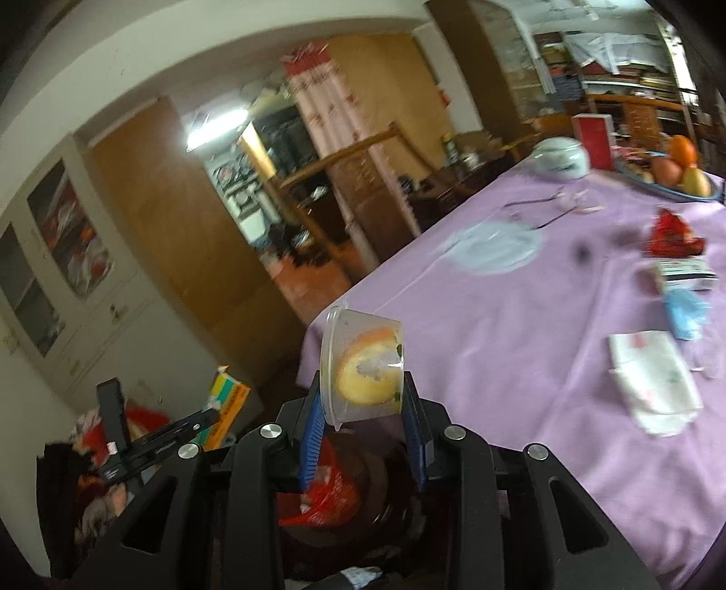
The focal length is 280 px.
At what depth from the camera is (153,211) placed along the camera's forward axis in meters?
1.120

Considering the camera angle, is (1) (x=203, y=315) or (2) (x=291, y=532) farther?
(1) (x=203, y=315)

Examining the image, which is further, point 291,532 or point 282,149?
point 282,149

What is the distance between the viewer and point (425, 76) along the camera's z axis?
6.068ft

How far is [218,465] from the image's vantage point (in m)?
0.066

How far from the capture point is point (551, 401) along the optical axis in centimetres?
17.3

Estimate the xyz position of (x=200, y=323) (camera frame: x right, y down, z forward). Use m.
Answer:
(-0.952, 0.086, 1.427)

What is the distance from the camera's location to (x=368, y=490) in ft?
1.723

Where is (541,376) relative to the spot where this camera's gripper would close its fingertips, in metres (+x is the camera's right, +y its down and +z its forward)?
(0.148, 0.020, 0.068)

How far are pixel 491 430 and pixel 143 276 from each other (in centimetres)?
127.7

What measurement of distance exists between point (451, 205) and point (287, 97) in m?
2.493

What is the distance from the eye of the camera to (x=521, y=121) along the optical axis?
169.4 cm

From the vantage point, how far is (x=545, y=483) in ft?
0.166

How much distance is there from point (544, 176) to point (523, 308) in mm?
446

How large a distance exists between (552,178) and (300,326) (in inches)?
65.17

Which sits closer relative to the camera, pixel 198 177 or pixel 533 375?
pixel 533 375

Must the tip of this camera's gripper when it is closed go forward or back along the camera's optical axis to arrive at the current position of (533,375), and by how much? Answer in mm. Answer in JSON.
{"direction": "forward", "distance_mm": 73}

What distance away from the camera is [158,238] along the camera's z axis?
1.181m

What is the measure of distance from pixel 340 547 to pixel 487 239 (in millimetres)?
669

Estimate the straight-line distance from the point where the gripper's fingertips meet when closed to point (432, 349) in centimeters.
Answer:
15.9

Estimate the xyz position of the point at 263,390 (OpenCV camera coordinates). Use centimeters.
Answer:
(-62.9, 50.6, 162.0)

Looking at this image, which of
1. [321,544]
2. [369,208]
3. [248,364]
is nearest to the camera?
[321,544]

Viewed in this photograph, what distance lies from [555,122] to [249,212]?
4.122 m

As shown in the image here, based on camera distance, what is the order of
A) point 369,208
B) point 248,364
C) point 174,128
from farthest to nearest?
1. point 248,364
2. point 174,128
3. point 369,208

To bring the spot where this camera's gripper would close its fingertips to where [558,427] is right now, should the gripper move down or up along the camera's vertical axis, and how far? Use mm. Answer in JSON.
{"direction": "down", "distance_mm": 50}

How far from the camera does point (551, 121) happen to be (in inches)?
42.62

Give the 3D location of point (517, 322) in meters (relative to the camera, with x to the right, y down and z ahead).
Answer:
(0.156, 0.013, 0.256)
